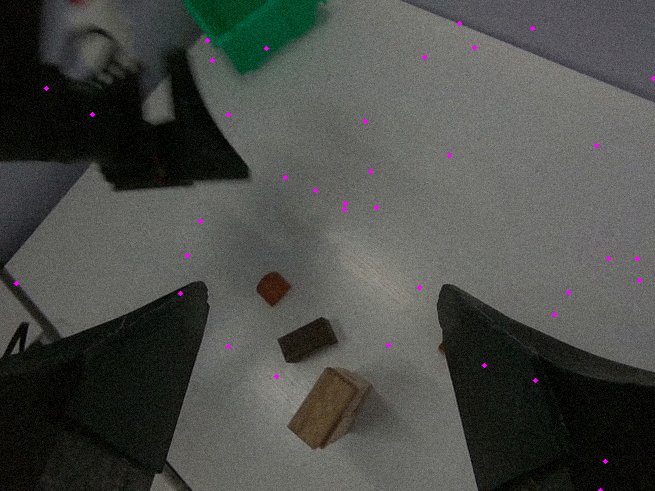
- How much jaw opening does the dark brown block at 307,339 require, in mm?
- 30 millimetres
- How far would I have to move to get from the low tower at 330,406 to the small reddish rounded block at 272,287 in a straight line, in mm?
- 206 millimetres
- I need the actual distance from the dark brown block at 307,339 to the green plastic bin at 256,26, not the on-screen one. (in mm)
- 438 millimetres
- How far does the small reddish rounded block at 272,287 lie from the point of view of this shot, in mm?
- 505 millimetres
